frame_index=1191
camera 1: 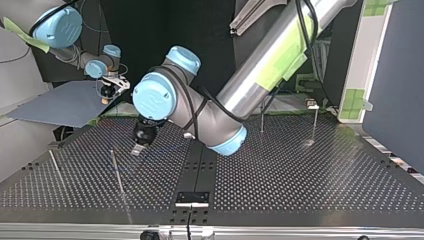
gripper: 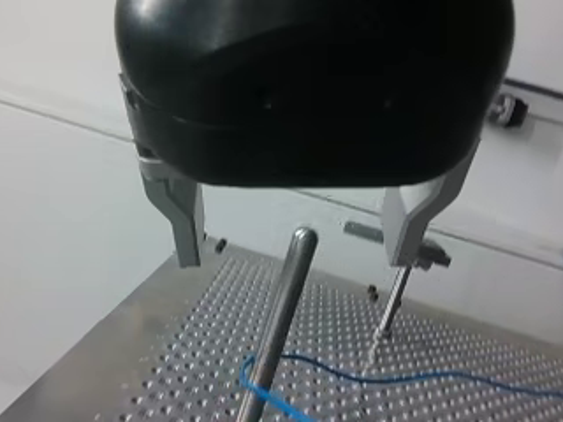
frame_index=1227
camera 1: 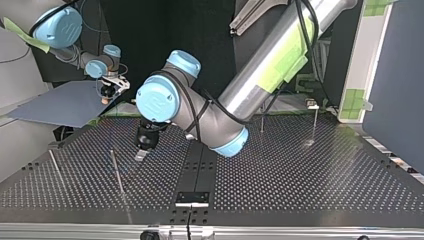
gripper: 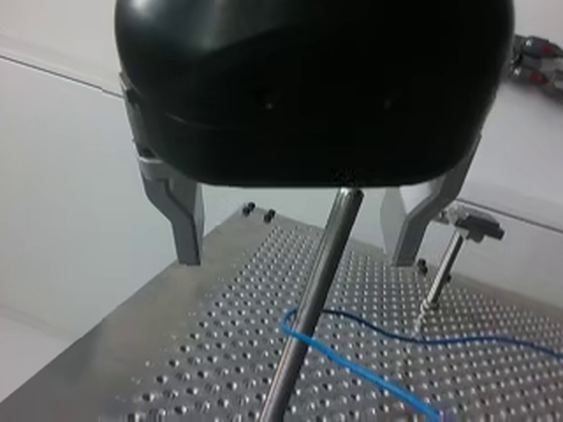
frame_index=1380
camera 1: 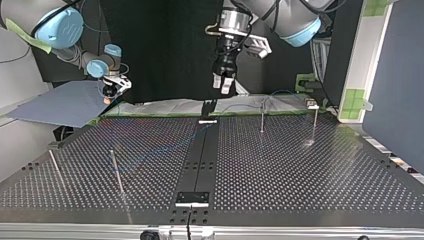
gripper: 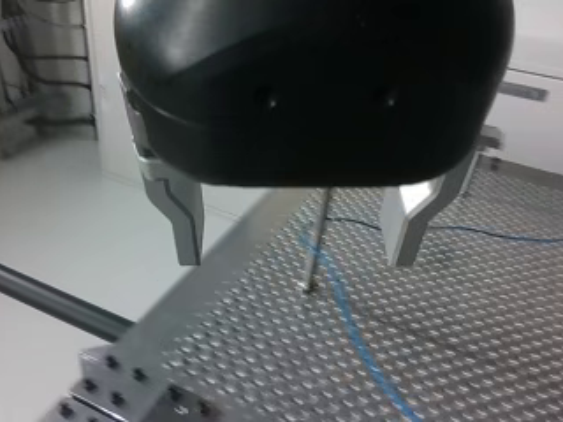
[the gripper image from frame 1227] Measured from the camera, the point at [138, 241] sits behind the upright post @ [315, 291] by 107.3 cm.
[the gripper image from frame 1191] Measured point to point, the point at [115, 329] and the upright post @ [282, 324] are 22.3 cm apart.
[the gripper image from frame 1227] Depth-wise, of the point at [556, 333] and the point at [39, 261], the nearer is the point at [556, 333].
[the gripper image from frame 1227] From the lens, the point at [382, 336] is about 47.2 cm away.
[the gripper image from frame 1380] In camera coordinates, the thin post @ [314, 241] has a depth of 56.8 cm.
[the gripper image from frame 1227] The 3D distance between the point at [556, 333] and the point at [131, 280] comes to 101.7 cm.
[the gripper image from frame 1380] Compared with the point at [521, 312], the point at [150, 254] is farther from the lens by 106.4 cm.
